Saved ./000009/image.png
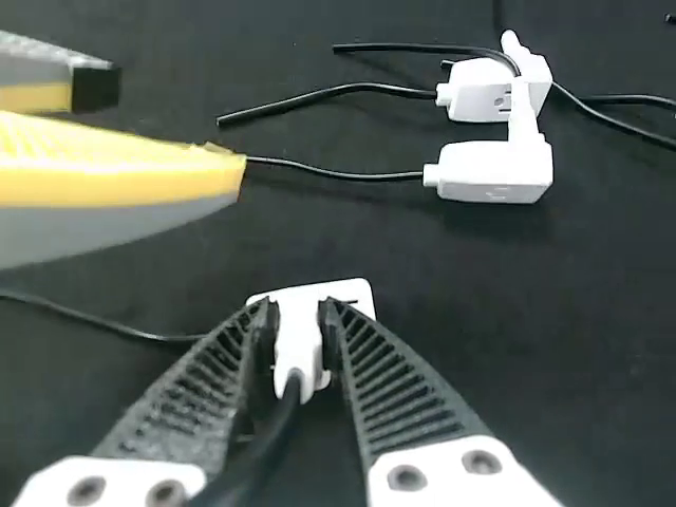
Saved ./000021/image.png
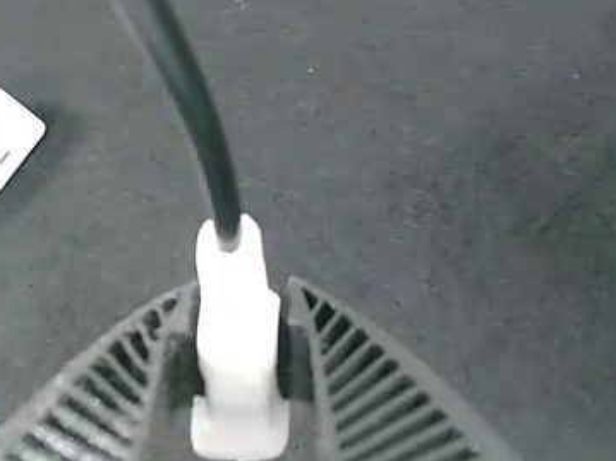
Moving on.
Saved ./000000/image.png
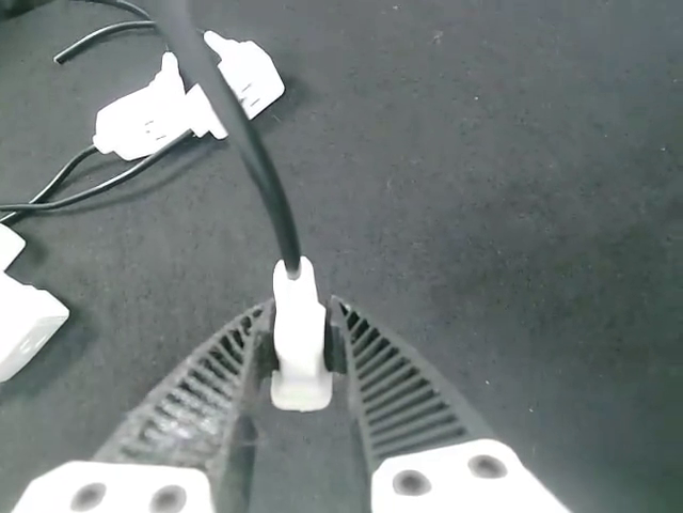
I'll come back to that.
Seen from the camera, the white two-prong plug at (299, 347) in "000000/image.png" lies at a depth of 0.123 meters.
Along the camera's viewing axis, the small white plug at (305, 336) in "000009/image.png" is 0.123 meters out.
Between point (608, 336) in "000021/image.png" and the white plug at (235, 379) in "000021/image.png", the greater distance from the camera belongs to point (608, 336) in "000021/image.png".
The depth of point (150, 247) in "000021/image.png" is 0.263 meters.
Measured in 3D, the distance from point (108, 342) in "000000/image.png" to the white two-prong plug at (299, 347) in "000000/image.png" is 0.162 meters.
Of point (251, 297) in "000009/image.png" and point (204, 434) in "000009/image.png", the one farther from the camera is point (251, 297) in "000009/image.png".
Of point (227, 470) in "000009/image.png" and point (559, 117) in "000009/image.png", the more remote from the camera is point (559, 117) in "000009/image.png".
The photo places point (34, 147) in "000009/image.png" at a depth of 0.087 meters.
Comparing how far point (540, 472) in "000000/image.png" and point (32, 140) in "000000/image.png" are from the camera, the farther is point (32, 140) in "000000/image.png".
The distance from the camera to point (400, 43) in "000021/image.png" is 0.262 meters.
